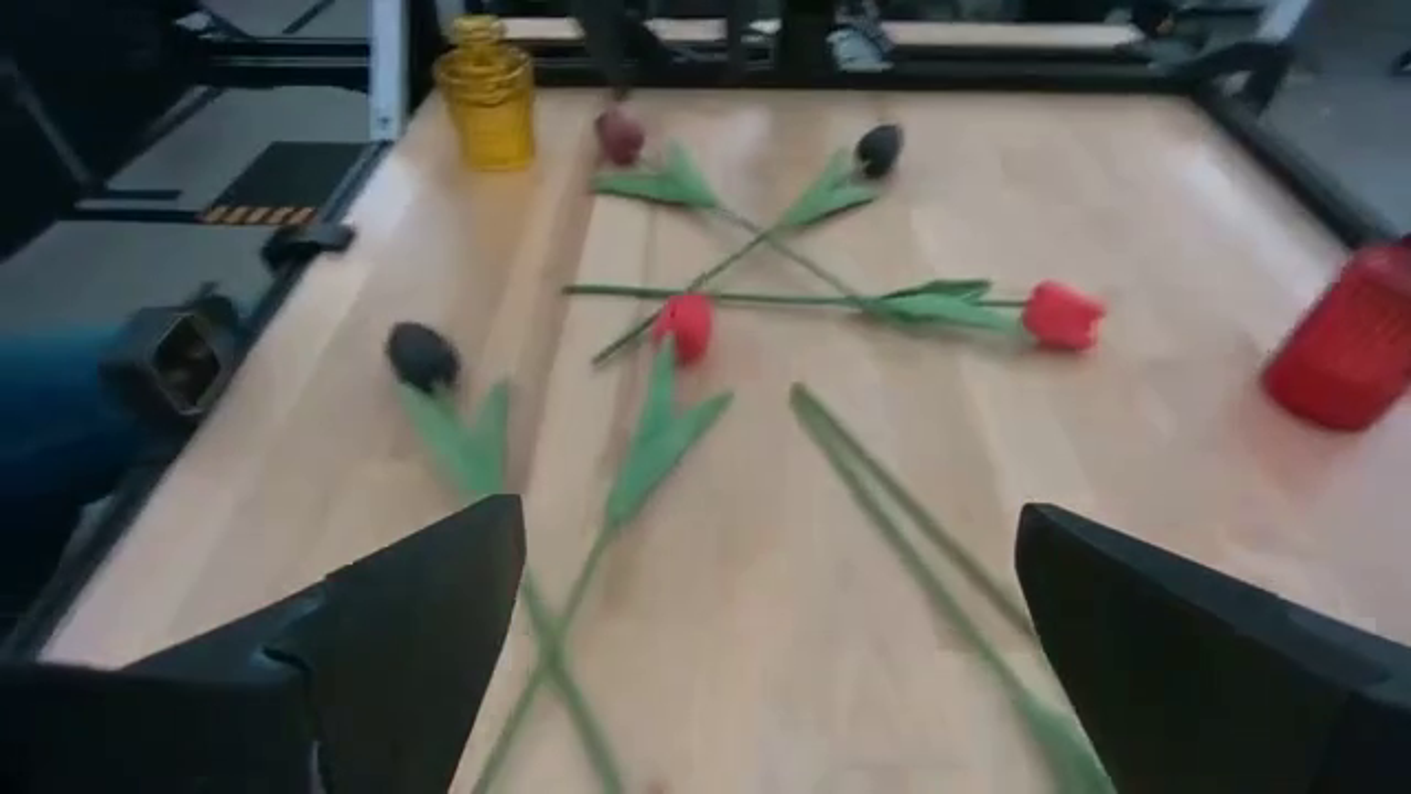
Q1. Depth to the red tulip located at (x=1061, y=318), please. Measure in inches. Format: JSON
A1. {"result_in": 16.3}

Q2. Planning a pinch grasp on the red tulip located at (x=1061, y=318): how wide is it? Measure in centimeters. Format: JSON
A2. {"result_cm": 3.9}

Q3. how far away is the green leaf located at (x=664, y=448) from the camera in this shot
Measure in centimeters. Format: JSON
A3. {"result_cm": 36.0}

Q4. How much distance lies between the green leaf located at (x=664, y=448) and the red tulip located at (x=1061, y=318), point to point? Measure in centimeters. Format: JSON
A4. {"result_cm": 24.5}

